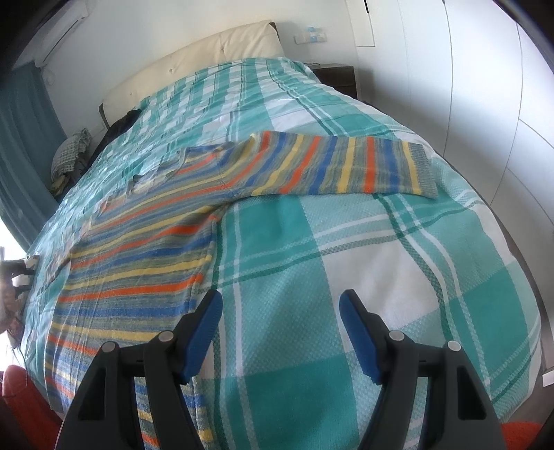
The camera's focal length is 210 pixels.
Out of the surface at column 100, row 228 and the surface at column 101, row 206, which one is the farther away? The surface at column 101, row 206
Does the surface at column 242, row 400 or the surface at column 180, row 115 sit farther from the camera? The surface at column 180, row 115
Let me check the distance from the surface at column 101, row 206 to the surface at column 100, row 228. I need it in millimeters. 133 millimeters
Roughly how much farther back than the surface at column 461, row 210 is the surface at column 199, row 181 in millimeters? 150 millimeters
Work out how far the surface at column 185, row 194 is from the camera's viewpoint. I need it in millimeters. 297 millimeters
